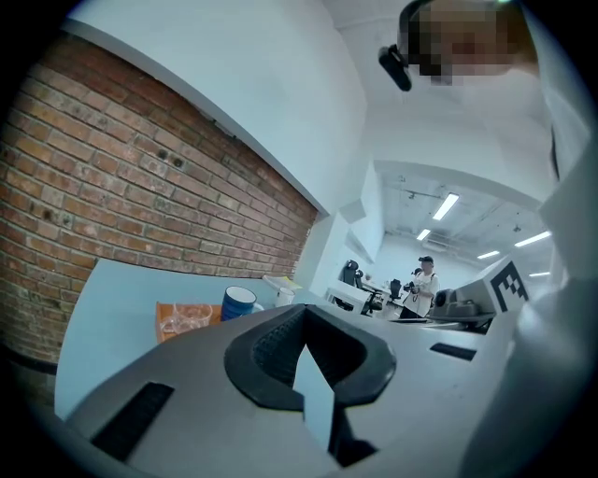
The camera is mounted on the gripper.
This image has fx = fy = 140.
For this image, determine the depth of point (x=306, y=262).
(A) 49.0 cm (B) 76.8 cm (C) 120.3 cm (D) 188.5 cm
(C) 120.3 cm

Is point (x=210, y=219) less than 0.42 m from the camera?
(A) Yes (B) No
(B) No

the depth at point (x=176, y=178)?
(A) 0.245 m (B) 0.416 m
(B) 0.416 m

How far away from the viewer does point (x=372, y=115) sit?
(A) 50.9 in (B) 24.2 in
(A) 50.9 in

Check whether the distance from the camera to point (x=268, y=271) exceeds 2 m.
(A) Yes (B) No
(B) No

